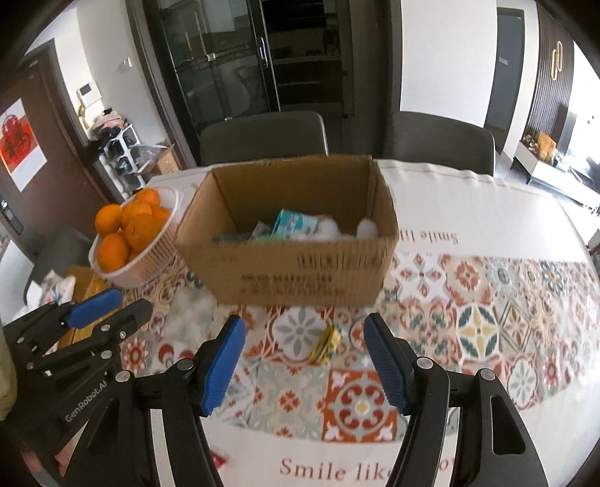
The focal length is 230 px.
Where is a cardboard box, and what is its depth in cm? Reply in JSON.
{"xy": [340, 272], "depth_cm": 24.1}
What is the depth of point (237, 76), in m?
1.075
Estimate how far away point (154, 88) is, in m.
0.995
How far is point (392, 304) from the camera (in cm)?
31.7
